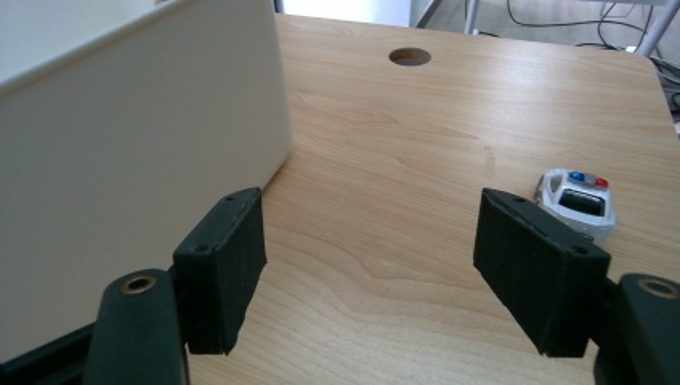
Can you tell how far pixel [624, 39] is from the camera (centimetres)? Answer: 172.2 cm
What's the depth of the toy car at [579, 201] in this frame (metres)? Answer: 0.208 m
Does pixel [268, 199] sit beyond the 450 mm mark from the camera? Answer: no
